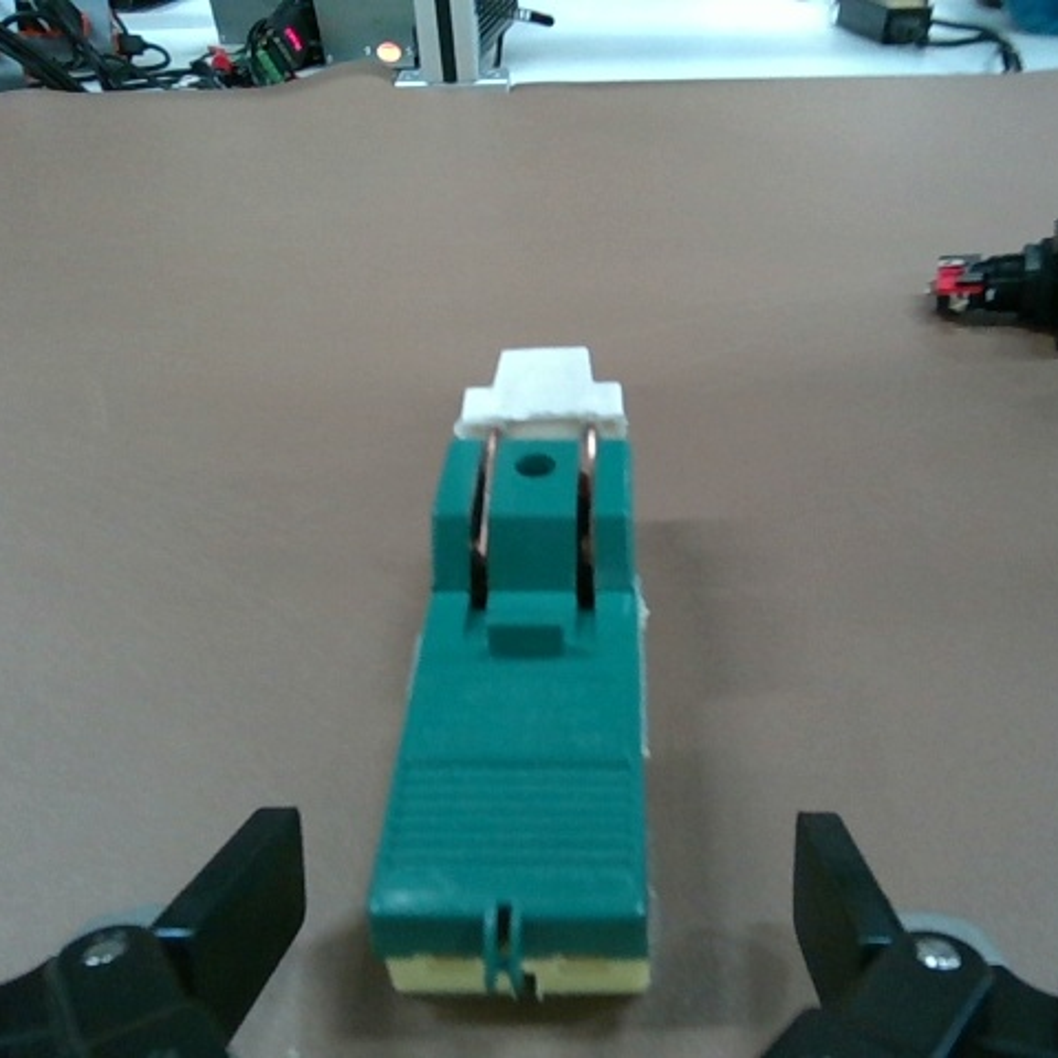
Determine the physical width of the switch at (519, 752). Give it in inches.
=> That'd be about 1.7 in.
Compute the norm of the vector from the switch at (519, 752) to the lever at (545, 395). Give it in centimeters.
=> approx 8.7 cm
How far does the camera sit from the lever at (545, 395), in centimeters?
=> About 20.0 cm from the camera.
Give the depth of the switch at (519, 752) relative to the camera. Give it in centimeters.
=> About 14.8 cm from the camera.
